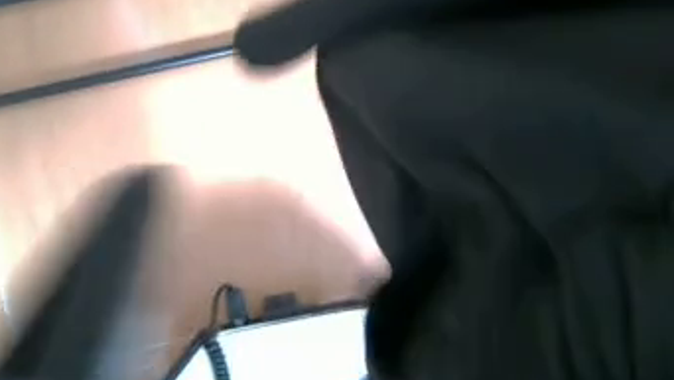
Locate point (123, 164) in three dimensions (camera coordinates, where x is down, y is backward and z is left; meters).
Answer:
(-0.044, -1.086, 0.368)

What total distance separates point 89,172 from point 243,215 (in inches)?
10.69

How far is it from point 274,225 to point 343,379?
0.340m

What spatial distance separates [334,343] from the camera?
87.7 centimetres

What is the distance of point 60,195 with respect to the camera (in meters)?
1.059

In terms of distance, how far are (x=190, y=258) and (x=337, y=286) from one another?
26.4 centimetres

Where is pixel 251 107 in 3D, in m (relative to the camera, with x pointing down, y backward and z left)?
(-0.146, -1.137, 0.153)

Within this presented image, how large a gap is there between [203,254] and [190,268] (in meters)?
0.033

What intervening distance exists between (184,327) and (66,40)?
532 mm

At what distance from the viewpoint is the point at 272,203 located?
1133mm

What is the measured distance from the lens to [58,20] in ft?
3.532

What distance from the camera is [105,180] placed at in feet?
3.528

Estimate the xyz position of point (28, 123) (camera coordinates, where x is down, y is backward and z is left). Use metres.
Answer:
(-0.114, -1.057, 0.521)

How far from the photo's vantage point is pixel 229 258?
1.109m

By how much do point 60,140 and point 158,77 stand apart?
0.199m

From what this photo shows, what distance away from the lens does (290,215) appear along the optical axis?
3.732 feet

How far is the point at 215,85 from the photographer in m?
1.127

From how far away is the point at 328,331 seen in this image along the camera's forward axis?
2.868 ft
